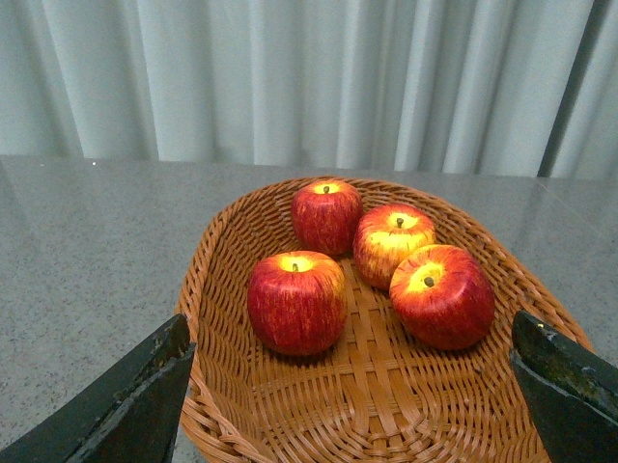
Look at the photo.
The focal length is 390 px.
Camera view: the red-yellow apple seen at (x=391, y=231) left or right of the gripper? right
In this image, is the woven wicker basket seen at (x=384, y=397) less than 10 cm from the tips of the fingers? no
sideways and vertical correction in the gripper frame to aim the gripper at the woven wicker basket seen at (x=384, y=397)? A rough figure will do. right: 4 cm, down: 14 cm
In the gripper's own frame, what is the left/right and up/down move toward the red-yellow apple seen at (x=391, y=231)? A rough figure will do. right: 6 cm, down: 8 cm
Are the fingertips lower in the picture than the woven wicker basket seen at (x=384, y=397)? no
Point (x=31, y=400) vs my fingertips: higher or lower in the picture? lower
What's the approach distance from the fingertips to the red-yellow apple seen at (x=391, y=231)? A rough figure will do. 19 cm
